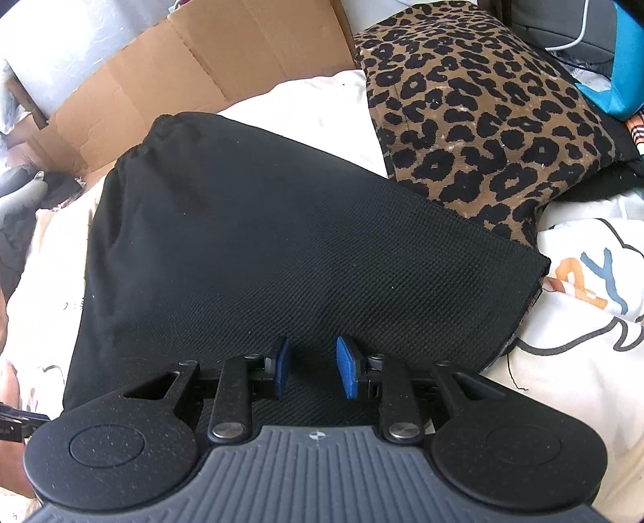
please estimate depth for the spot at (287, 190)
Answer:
23.4 cm
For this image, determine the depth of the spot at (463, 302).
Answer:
14.2 cm
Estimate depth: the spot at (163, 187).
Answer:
31.7 cm
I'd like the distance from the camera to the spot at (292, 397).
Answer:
13.7 cm
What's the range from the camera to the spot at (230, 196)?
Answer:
26.2 cm
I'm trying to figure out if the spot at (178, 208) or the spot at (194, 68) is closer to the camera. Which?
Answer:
the spot at (178, 208)
